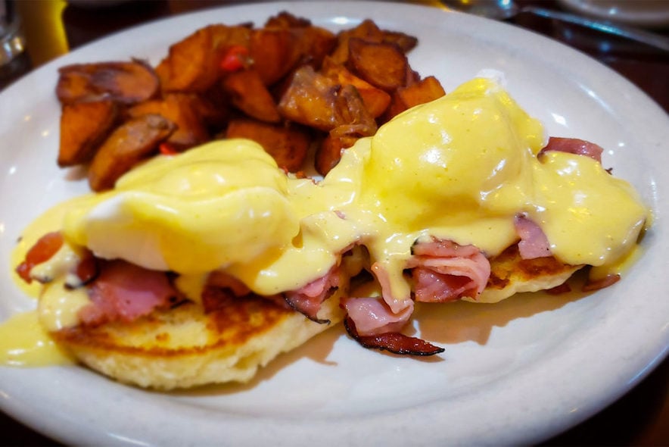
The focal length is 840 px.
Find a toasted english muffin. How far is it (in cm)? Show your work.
Location: (194, 342)
Edges: (74, 355), (342, 317)
Apparent size = √((342 − 74)² + (355 − 317)²) = 271 px
Physical size ≈ 8.7 cm
Distance from the camera = focal length × physical size ÷ apparent size = 840 × 8.7 ÷ 271 = 27.0 cm
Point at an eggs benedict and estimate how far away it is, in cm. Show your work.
Location: (306, 241)
Edges: (43, 295), (624, 182)
Apparent size = √((624 − 43)² + (295 − 182)²) = 592 px
Physical size ≈ 19.6 cm
Distance from the camera = focal length × physical size ÷ apparent size = 840 × 19.6 ÷ 592 = 27.8 cm
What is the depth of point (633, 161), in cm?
31.4
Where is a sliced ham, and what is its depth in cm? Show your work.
Location: (126, 293)
Edges: (79, 311), (171, 283)
Apparent size = √((171 − 79)² + (311 − 283)²) = 96 px
Physical size ≈ 3.1 cm
Distance from the camera = focal length × physical size ÷ apparent size = 840 × 3.1 ÷ 96 = 27.1 cm
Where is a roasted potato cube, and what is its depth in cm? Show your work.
Location: (107, 82)
Edges: (57, 84), (158, 81)
Apparent size = √((158 − 57)² + (84 − 81)²) = 101 px
Physical size ≈ 4.6 cm
Distance from the camera = focal length × physical size ÷ apparent size = 840 × 4.6 ÷ 101 = 38.3 cm
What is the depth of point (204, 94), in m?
0.374
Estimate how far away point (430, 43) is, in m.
0.411
